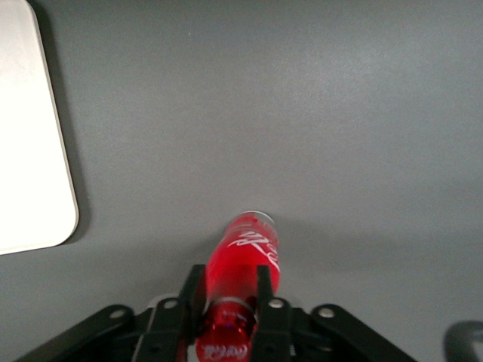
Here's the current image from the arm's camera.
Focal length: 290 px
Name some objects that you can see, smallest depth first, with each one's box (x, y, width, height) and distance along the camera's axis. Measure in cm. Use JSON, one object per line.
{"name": "white rectangular tray", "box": [0, 0, 78, 254], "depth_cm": 30.9}
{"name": "black curved object", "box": [444, 321, 39, 41], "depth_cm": 31.8}

